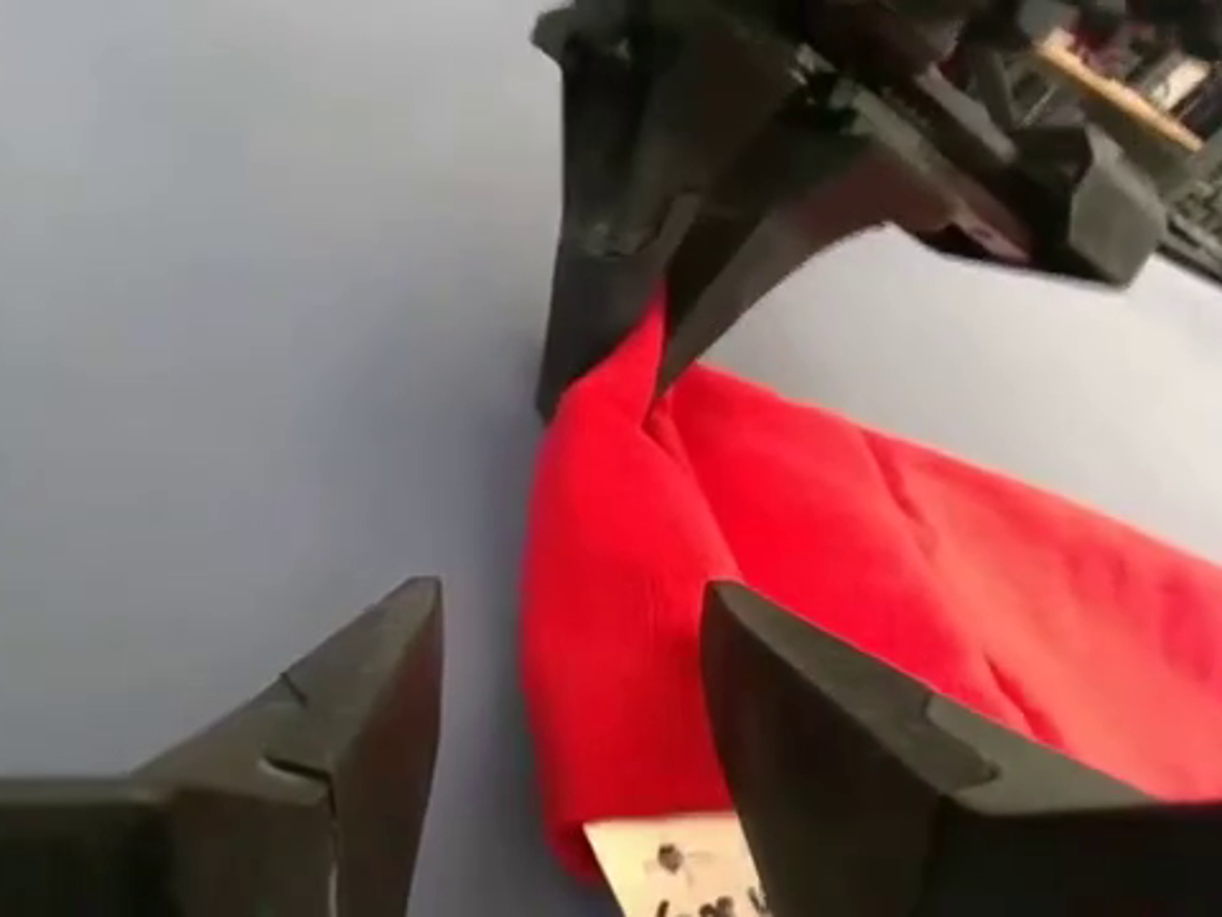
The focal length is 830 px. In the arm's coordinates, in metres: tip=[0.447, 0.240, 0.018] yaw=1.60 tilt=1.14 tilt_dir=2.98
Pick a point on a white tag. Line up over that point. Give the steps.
White tag: at (678, 864)
Where the gripper would land: (526, 660)
Gap right in the picture ≈ 0.021 m
Gap up in the picture ≈ -0.026 m
Picture right, in the arm's axes = (cos(yaw), sin(yaw)) = (cos(1.60), sin(1.60)) = (-0.029, 1.000)
Picture up, in the arm's axes = (-sin(yaw), cos(yaw)) = (-1.000, -0.029)
Move = gap right * picture right + gap up * picture up = 0.021 * (-0.029, 1.000) + (-0.026) * (-1.000, -0.029) = (0.025, 0.022) m
Goal = tip + move = (0.447, 0.240) + (0.025, 0.022) = (0.472, 0.262) m
Length of the move = sqrt(0.025^2 + 0.022^2) = 0.033 m
Lined up to begin with (within 0.02 m)? 0.033 >= 0.02, so no
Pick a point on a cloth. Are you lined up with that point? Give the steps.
Cloth: at (1067, 625)
Where the gripper would land: (526, 660)
Gap right in the picture ≈ 0.156 m
Gap up in the picture ≈ 0.049 m
Picture right, in the arm's axes = (cos(yaw), sin(yaw)) = (cos(1.60), sin(1.60)) = (-0.029, 1.000)
Picture up, in the arm's axes = (-sin(yaw), cos(yaw)) = (-1.000, -0.029)
Move = gap right * picture right + gap up * picture up = 0.156 * (-0.029, 1.000) + 0.049 * (-1.000, -0.029) = (-0.054, 0.155) m
Goal = tip + move = (0.447, 0.240) + (-0.054, 0.155) = (0.393, 0.395) m
Length of the move = sqrt((-0.054)^2 + 0.155^2) = 0.164 m
Lined up (within 0.02 m)? 0.164 >= 0.02, so no
